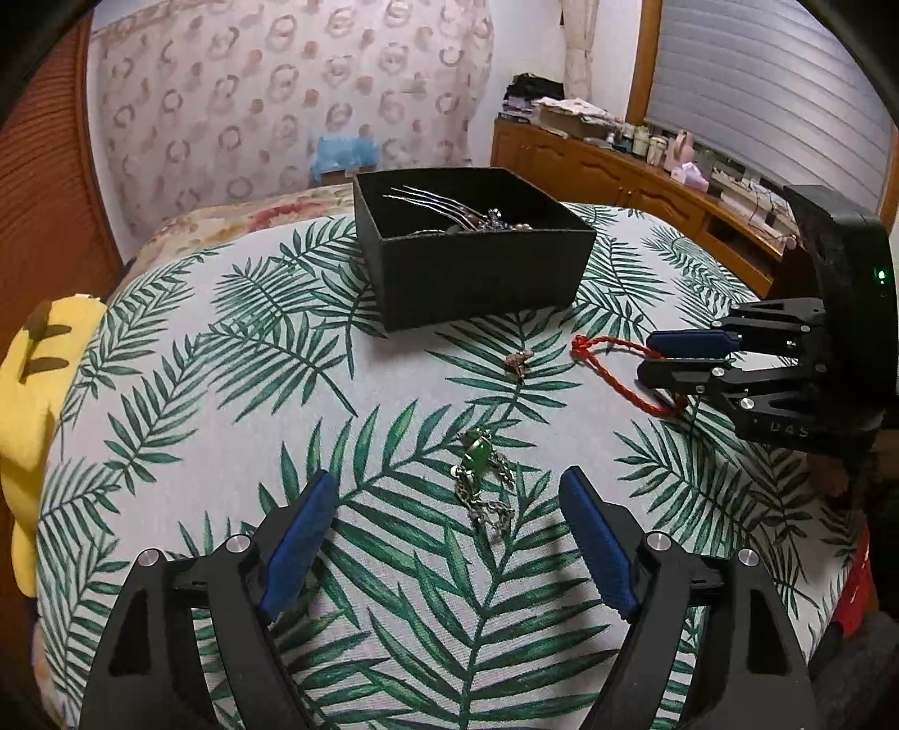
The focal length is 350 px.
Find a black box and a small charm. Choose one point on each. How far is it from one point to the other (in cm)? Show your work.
Black box: pixel (426, 279), depth ≈ 16.8 cm
Small charm: pixel (482, 457), depth ≈ 13.1 cm
Difference in the image plane ≈ 8.4 cm
Depth difference = 16.8 − 13.1 = 3.7 cm
Total distance = √(difference in the image plane² + depth difference²) = √(8.4² + 3.7²) = 9.2 cm
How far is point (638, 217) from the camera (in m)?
0.37
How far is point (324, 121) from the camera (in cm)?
142.5
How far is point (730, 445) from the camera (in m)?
0.15
